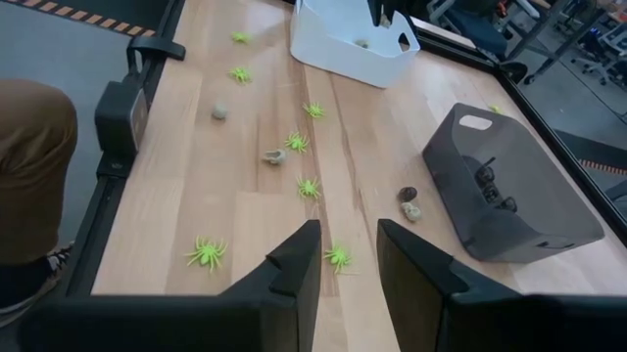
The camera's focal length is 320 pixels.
The camera is separated from the spot at (144, 187) by 27 centimetres.
From where the picture was taken, the spot at (399, 214) is about 37 centimetres away.
distance from the spot at (144, 187) to the spot at (458, 88) is roughly 63 centimetres
The camera is separated from the spot at (568, 261) by 44 centimetres.
In terms of distance to the camera, between the spot at (458, 88) and the spot at (570, 34) the larger belongs to the spot at (570, 34).
The spot at (198, 228) lies at a distance from the spot at (568, 261) of about 49 centimetres.
From the spot at (399, 214) to the spot at (221, 285) it is 21 centimetres.
The camera depth at the spot at (221, 285) is 25 centimetres.
